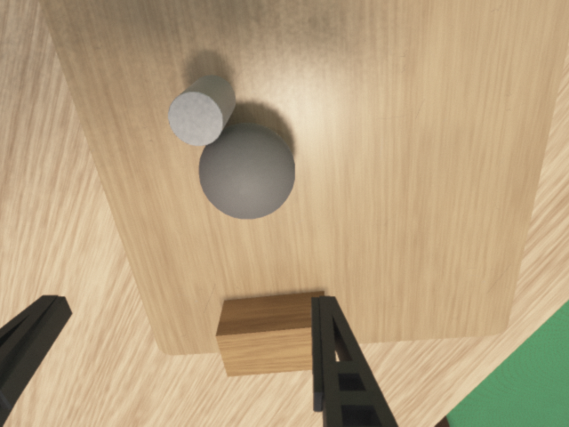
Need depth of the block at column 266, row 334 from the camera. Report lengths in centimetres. 33.6 cm
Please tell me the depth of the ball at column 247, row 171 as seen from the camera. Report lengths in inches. 9.7 in
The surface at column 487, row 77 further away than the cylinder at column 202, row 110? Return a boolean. true
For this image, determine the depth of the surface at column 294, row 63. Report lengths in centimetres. 27.8 cm
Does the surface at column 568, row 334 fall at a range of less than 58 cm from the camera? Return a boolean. false
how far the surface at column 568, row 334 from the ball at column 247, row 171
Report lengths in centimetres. 156.5 cm
